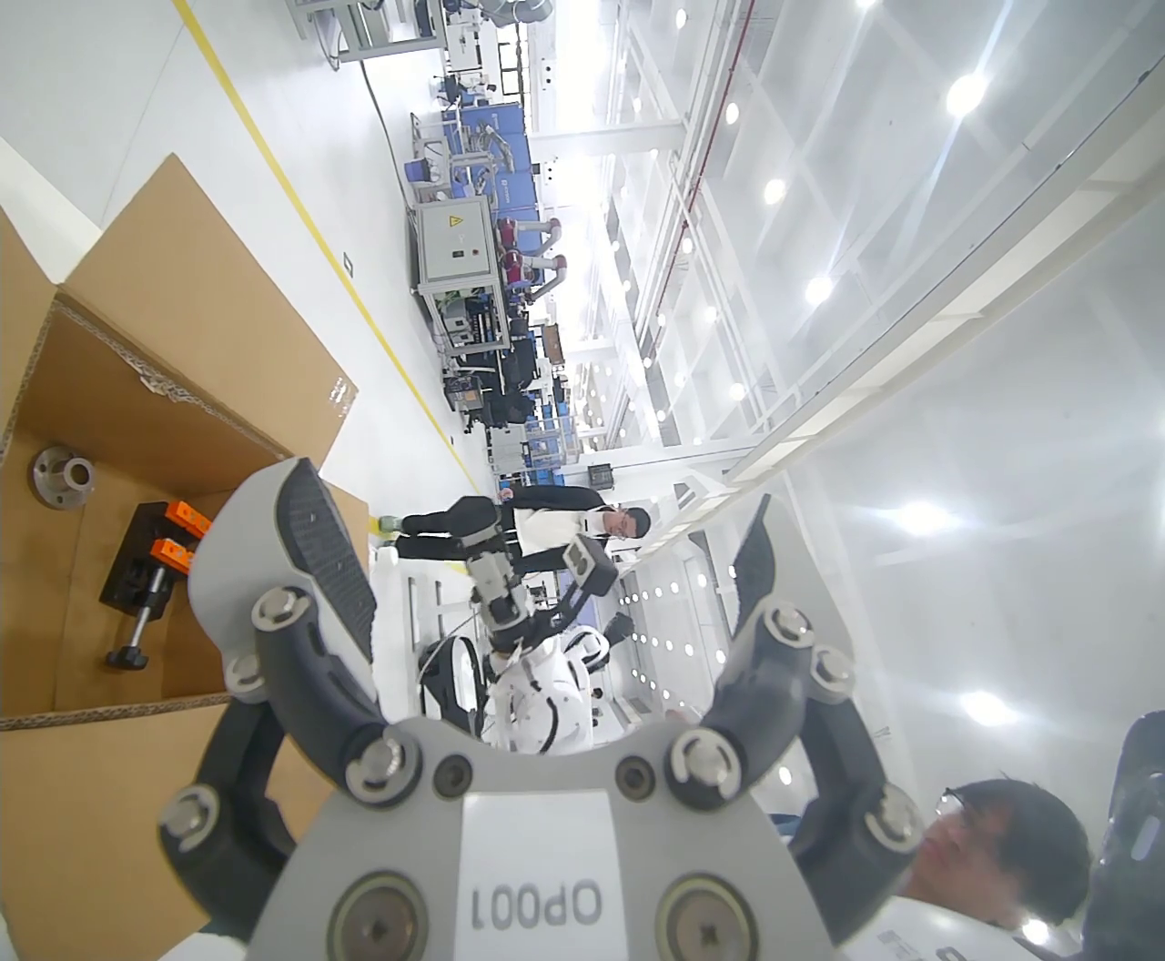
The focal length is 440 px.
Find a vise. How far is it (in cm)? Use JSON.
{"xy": [150, 577], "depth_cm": 36.0}
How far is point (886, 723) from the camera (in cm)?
364.2
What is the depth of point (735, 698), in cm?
7.5
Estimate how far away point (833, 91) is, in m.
3.662
